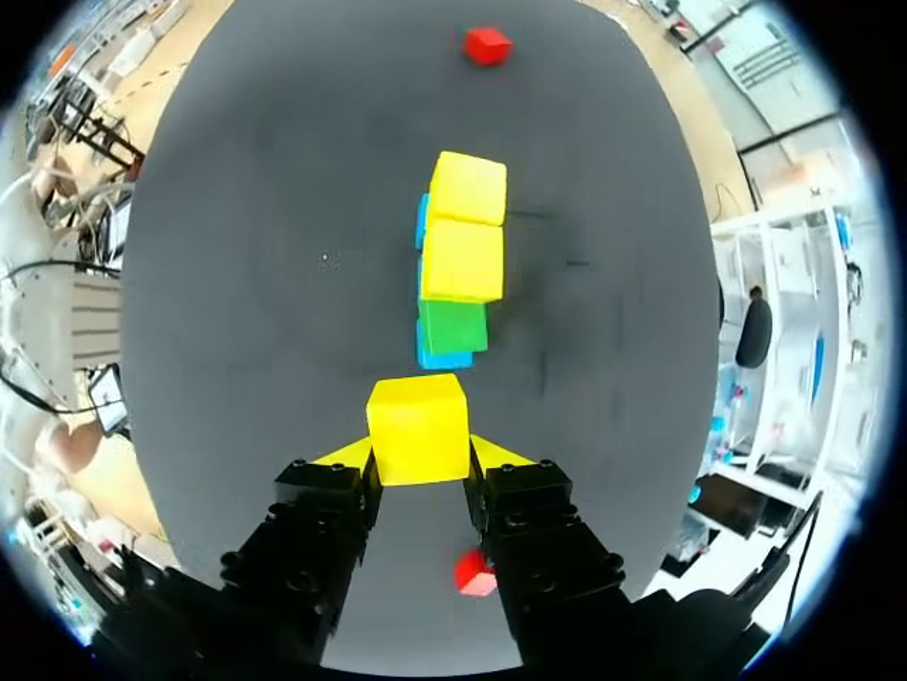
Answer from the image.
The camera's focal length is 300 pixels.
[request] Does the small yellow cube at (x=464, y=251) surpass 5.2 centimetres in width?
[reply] nope
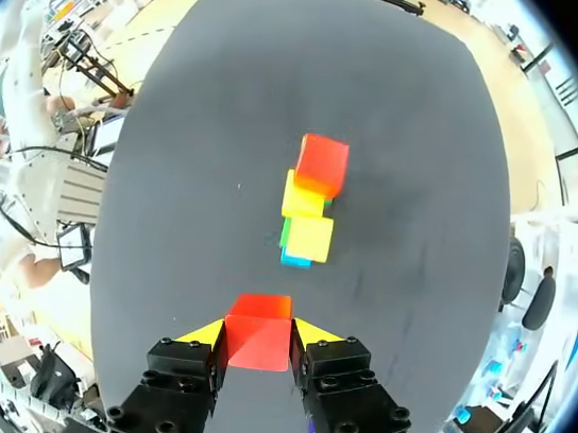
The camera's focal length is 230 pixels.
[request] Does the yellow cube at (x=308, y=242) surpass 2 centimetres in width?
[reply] yep
